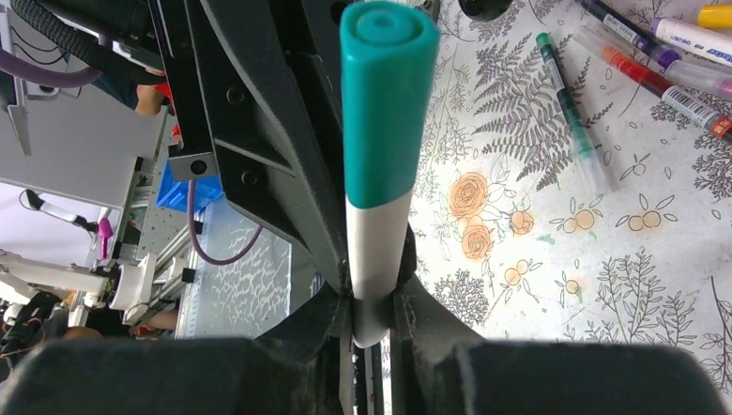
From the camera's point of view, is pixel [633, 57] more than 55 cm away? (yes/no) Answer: No.
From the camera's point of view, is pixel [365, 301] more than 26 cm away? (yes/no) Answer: No.
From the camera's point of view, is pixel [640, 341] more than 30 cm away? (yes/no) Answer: No.
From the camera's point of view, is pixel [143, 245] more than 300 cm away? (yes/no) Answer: No.
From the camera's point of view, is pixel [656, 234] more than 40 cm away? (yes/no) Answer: No.
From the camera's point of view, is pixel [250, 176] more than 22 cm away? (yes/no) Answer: No.
